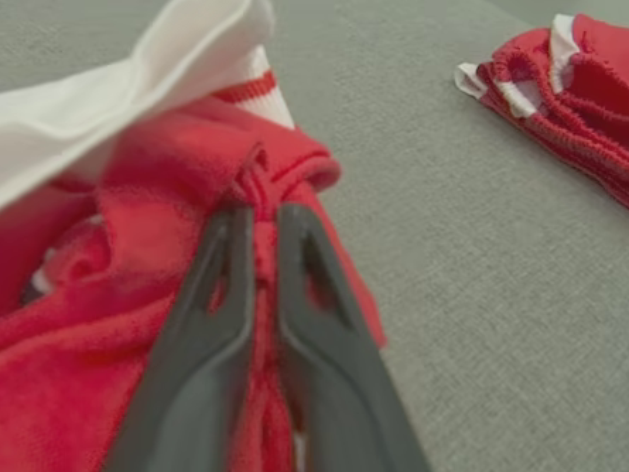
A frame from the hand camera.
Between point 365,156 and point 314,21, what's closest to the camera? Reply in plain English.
Point 365,156, it seems.
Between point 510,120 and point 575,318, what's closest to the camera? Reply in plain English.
Point 575,318, it seems.
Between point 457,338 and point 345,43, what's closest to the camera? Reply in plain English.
Point 457,338, it seems.
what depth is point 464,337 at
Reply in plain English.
It's about 24.5 cm away.
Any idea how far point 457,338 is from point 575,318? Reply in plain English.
Around 6.4 cm, point to point.
